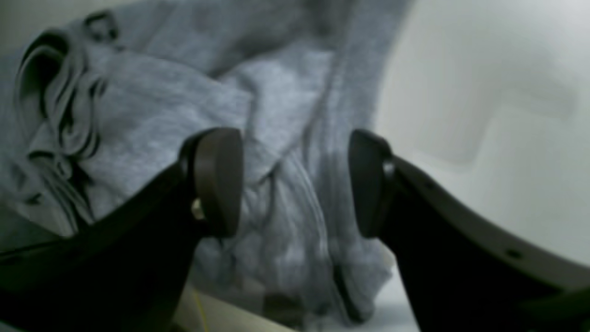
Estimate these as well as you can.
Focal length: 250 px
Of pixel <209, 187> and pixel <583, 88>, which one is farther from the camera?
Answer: Pixel <583, 88>
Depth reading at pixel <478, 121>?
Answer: Approx. 121 millimetres
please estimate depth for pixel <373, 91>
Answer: Approx. 135 millimetres
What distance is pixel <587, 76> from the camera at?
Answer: Approx. 101 millimetres
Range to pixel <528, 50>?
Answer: Approx. 107 millimetres
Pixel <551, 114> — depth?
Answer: Approx. 109 millimetres
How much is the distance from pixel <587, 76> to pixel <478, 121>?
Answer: Approx. 41 millimetres
